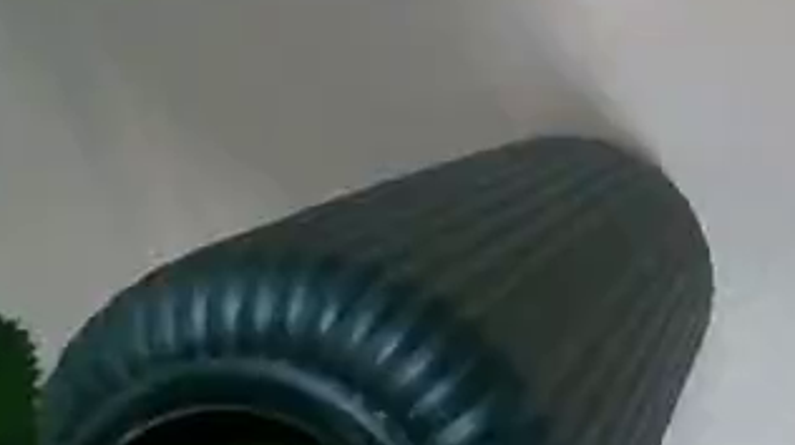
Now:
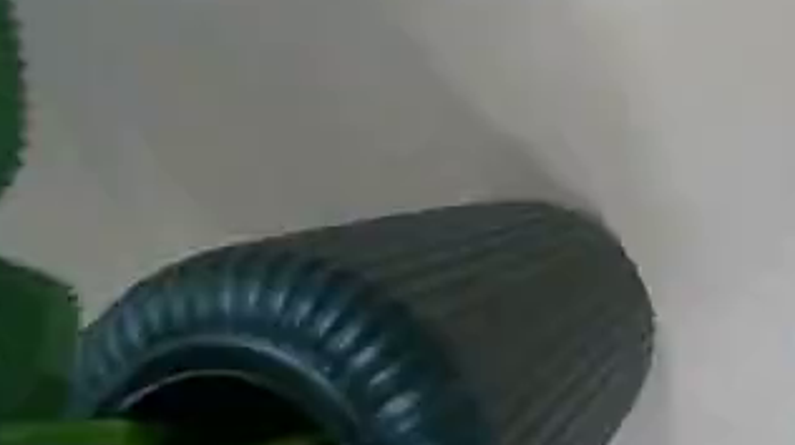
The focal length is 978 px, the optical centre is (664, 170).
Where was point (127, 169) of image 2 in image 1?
[153, 64]
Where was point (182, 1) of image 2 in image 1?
out of view
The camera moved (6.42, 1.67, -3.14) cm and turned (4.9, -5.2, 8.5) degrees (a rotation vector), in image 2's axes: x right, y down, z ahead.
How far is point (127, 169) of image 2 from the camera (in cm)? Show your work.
Same point in image 1: (153, 64)
Lens distortion: small
Corrected for the turn = (153, 64) rotated by (-4.9, 5.2, -8.5) degrees = (259, 217)
Shift in x = 259 - 127 = 132 px
Pixels from centre = 259 - 664 = -405 px
Depth = (focal length * move right - pixels from centre * move ahead) / shift = (978 * 6.42 - (-405) * (-3.14)) / 132 = (6278.76 - 1271.7) / 132 = 5007.06 / 132 = 37.9 cm
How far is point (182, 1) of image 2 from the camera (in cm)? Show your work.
Same point in image 1: out of view, so can't triangulate
Estimated depth ~ 37.7 cm
